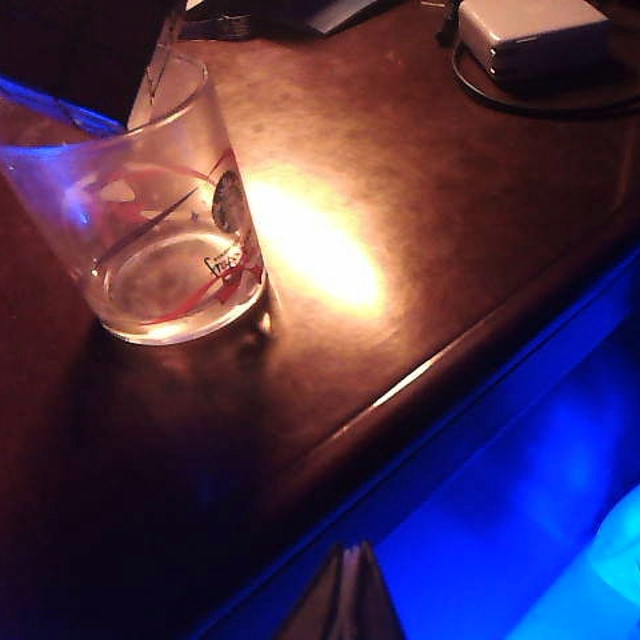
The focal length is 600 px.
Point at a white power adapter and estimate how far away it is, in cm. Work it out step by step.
Pixel: (520, 39)
Opposite edges: (460, 41), (606, 41)
Apparent span = 606 - 460 = 146 px
True span ~ 9.9 cm
Distance = focal length * true span / apparent span = 600 * 9.9 / 146 = 40.7 cm
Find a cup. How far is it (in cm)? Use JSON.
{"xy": [140, 210], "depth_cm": 20.6}
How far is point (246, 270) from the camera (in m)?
0.250
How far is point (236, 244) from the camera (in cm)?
24.1
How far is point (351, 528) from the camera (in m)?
0.215
